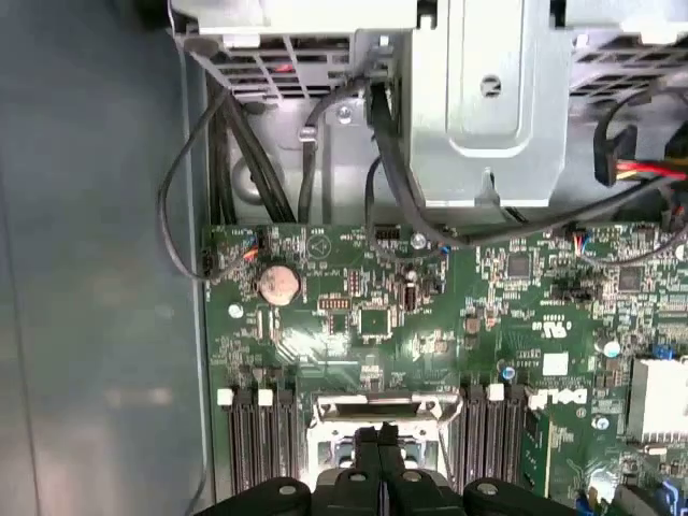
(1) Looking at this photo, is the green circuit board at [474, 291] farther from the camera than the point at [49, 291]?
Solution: yes
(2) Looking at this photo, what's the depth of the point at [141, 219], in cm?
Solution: 16.1 cm
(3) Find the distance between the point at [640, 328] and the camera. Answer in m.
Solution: 0.220 m
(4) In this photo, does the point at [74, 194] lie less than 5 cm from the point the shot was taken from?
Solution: no
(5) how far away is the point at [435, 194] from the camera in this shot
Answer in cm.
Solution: 13.3 cm
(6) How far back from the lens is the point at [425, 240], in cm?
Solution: 21.3 cm
